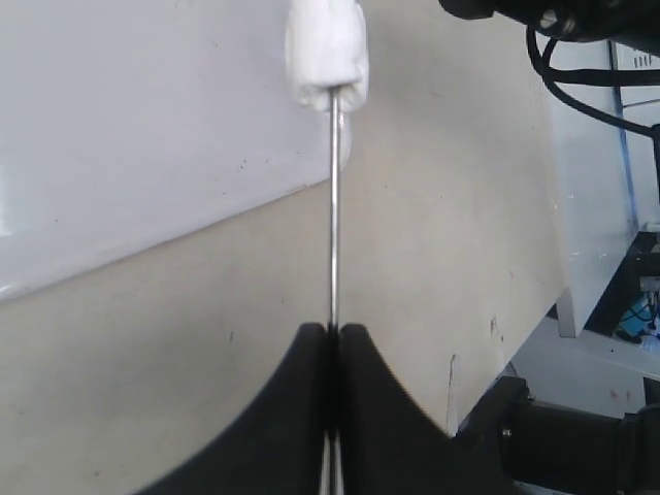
The spot at x=184, y=28 or the spot at x=46, y=154, farther from camera?
The spot at x=184, y=28
depth from camera for the spot at x=310, y=156
30.5 cm
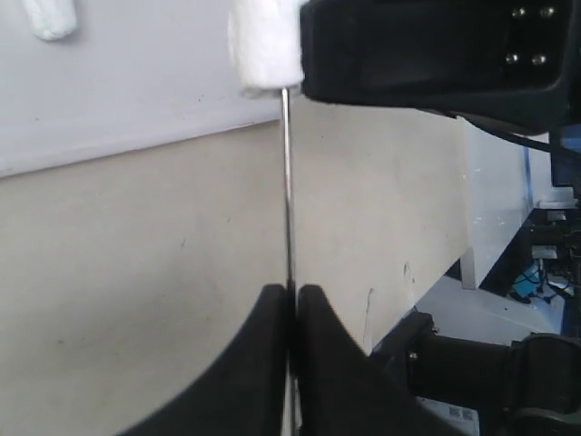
The spot at x=308, y=131 or the spot at x=523, y=226, farther from camera?
The spot at x=523, y=226
depth from camera for the spot at x=340, y=371
7.7 cm
